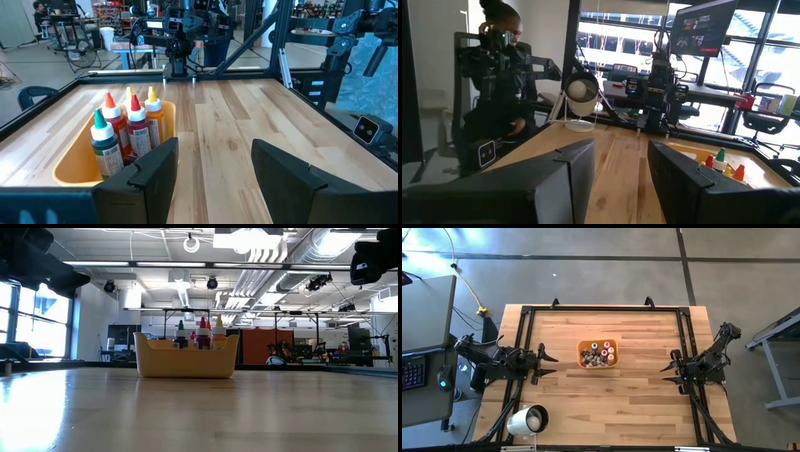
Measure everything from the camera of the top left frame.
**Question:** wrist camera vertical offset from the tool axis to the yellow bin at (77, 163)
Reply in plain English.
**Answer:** Approximately 0.102 metres down.

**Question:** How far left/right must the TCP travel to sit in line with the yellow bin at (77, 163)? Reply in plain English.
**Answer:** Close to 0.178 metres to the left.

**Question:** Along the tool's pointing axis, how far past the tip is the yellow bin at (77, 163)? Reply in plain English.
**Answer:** 0.137 metres from the fingertips.

